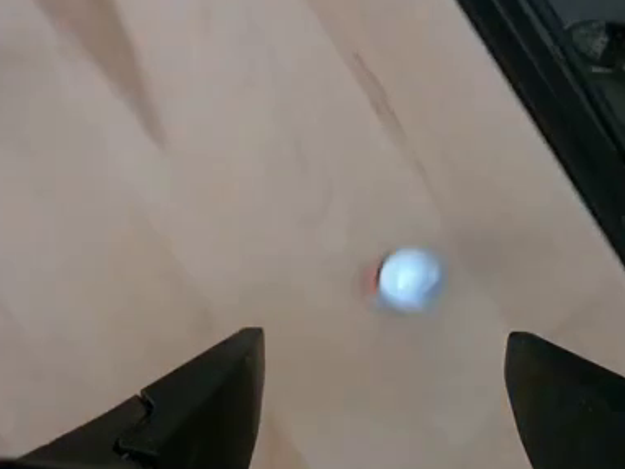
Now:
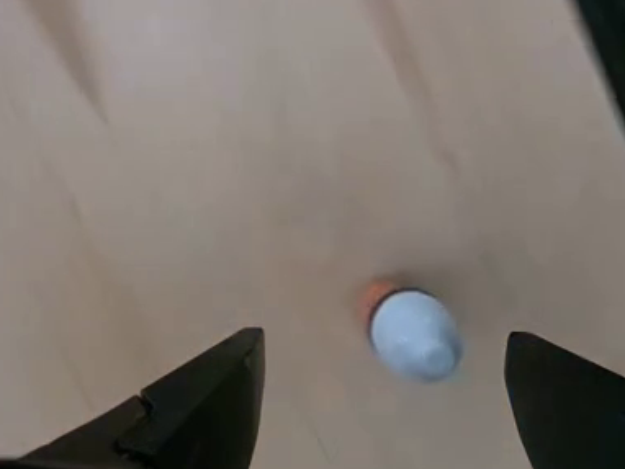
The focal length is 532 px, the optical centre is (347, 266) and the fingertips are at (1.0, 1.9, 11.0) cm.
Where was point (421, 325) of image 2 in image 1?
[416, 274]
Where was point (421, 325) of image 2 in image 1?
[416, 274]
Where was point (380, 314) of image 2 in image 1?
[385, 272]
